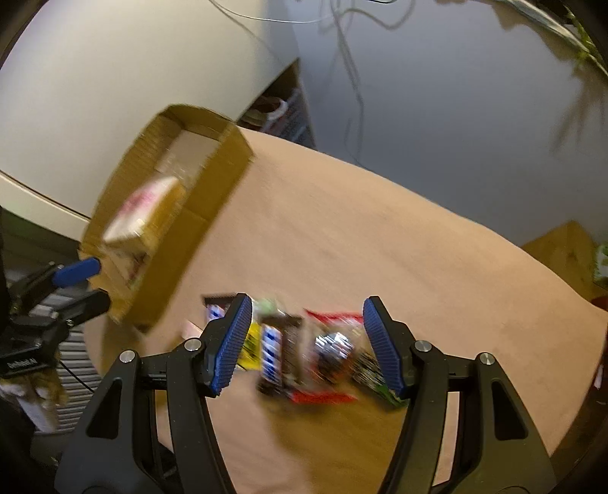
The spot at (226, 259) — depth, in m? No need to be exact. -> 0.23 metres
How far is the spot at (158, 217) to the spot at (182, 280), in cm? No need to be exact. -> 8 centimetres
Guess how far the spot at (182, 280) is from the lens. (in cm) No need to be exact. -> 24 centimetres
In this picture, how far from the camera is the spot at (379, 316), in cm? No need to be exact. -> 9 centimetres
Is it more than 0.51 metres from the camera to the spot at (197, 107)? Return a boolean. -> False
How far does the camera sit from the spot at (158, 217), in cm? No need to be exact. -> 21 centimetres
